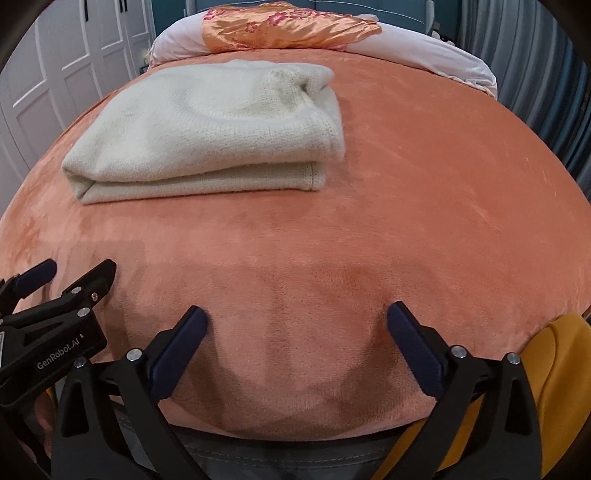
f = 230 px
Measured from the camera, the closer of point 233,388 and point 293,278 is point 233,388.
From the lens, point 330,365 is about 3.7 inches away.
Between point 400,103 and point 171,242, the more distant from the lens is point 400,103.
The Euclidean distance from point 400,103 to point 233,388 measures 15.4 inches.
